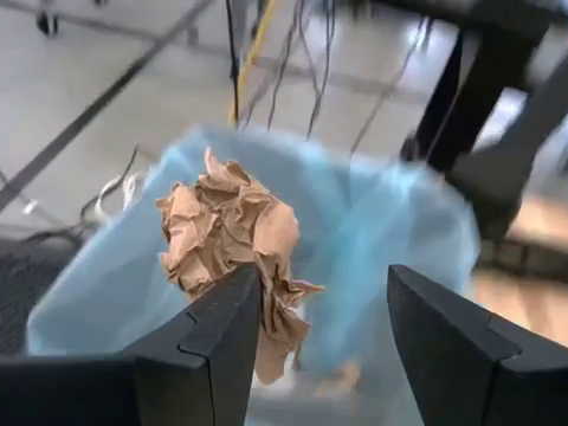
Input: Give the range difference of pixel (489, 269) relative to the crumpled scrap near (230, 237). Measure in inches. Tell me briefly.
Output: From the camera, pixel (489, 269) is more distant than the crumpled scrap near (230, 237) by 15.4 inches.
Input: How far away from the viewer does pixel (207, 96) sit (inches)? Tell me briefly.
Output: The range from the camera to pixel (207, 96) is 87.5 inches.
Input: Say whether pixel (494, 224) is located less than 8 inches from the camera that shot this.
Output: No
Input: If you measured straight from pixel (494, 224) to the crumpled scrap near (230, 237) with a ruler, what would you get (inches)? Tell me briefly.
Output: Taking depth into account, pixel (494, 224) and the crumpled scrap near (230, 237) are 16.9 inches apart.
Input: In three-dimensional space, how far apart are pixel (60, 25) and pixel (489, 269) (inches)? Tell me briefly.
Output: The actual distance between pixel (60, 25) and pixel (489, 269) is close to 119.5 inches.
